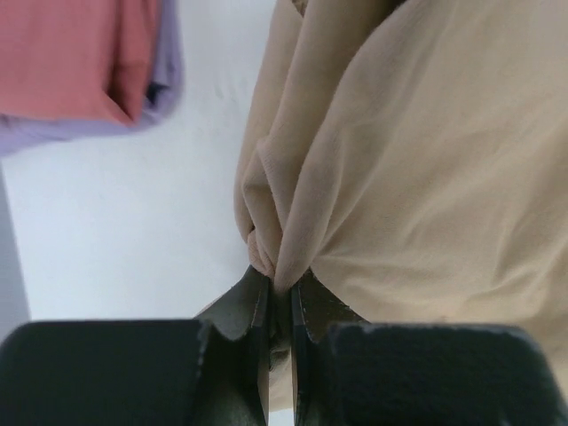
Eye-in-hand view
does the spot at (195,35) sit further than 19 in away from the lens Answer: no
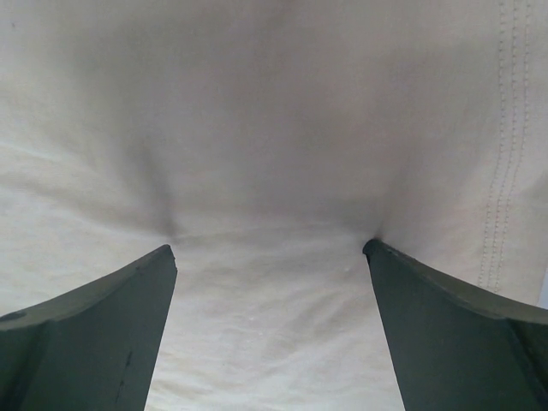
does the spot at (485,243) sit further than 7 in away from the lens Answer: no
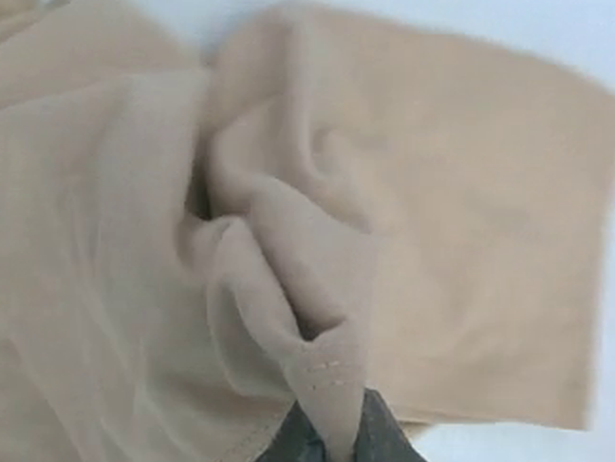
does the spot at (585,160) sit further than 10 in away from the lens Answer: yes
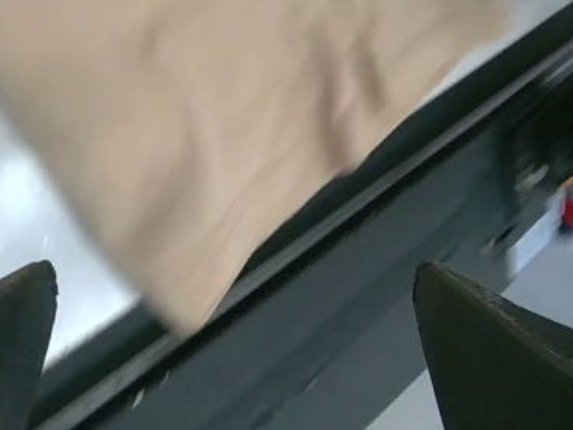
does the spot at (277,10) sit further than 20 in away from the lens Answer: no
